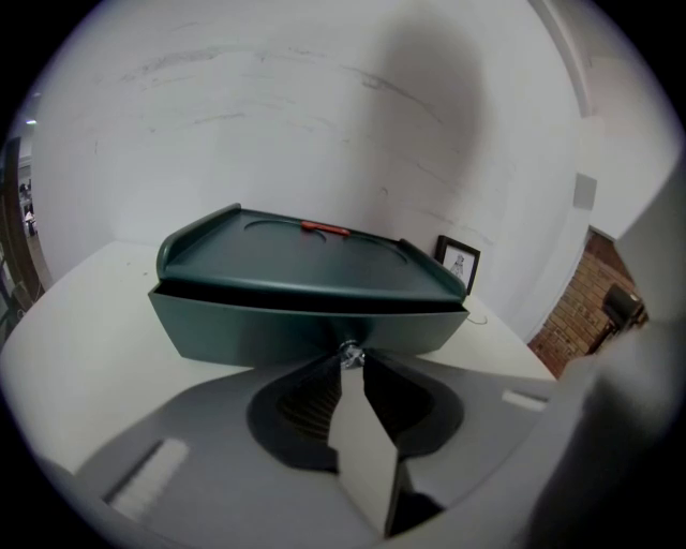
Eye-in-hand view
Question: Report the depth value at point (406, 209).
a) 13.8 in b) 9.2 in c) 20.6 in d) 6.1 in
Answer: b

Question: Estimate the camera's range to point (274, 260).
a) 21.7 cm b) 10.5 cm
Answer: b

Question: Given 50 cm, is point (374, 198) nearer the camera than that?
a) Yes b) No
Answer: a

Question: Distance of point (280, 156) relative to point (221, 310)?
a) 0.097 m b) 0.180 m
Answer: b

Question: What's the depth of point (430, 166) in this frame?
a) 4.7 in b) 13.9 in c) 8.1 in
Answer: c

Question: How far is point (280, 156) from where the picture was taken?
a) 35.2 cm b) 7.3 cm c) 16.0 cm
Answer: c

